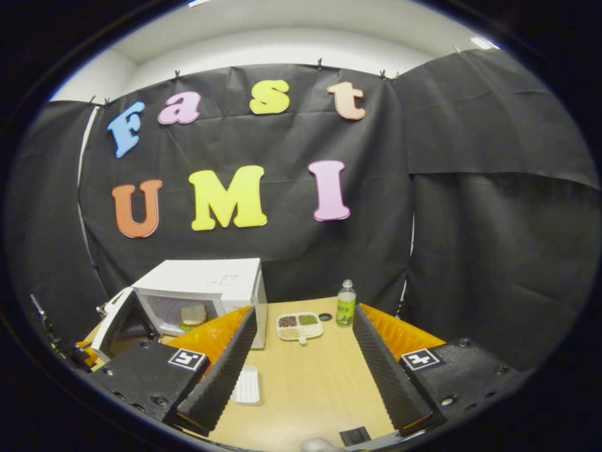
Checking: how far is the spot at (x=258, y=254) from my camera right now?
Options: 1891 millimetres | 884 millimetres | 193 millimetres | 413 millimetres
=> 884 millimetres
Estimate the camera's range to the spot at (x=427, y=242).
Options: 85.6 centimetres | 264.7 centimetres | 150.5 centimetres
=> 85.6 centimetres
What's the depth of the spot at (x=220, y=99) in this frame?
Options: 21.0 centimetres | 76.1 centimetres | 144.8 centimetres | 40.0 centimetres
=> 76.1 centimetres
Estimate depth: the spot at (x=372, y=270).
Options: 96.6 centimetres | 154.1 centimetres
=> 96.6 centimetres
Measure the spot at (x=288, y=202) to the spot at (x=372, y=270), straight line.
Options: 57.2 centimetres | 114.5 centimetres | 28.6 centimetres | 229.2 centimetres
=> 57.2 centimetres
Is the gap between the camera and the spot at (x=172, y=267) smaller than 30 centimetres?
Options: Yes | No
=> No
